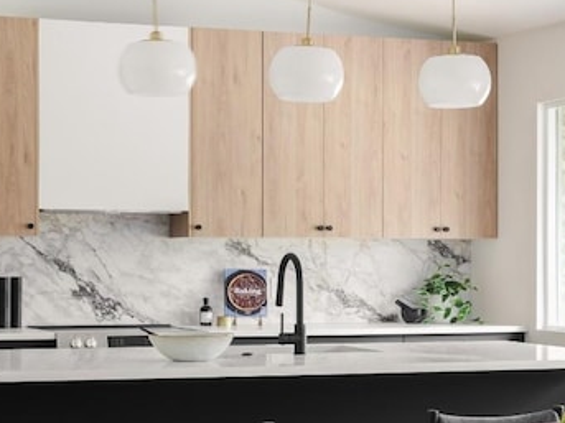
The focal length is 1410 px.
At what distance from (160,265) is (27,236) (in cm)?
78

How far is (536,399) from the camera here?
200 inches

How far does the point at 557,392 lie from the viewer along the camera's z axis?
5.12m

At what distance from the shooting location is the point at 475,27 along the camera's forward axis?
24.7 feet

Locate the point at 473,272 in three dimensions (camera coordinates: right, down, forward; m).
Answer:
(1.08, 0.35, 7.99)

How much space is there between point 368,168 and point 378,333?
90 centimetres

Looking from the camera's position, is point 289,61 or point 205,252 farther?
point 205,252

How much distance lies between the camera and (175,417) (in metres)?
4.64

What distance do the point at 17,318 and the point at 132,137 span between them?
1.05 m

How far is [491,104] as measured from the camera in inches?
303

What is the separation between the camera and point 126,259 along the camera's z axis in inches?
288

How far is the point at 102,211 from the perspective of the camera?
7.11 meters

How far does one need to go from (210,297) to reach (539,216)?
5.85ft

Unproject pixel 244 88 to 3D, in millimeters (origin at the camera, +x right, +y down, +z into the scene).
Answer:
(-193, -628, 7194)

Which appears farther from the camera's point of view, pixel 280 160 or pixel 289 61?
pixel 280 160

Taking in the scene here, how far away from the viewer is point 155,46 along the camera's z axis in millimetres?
4507

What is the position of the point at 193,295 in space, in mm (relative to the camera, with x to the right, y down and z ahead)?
(-470, 444, 7447)

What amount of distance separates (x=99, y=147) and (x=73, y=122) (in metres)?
0.18

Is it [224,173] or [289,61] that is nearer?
[289,61]

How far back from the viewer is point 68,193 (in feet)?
22.4

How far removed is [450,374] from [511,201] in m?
2.76
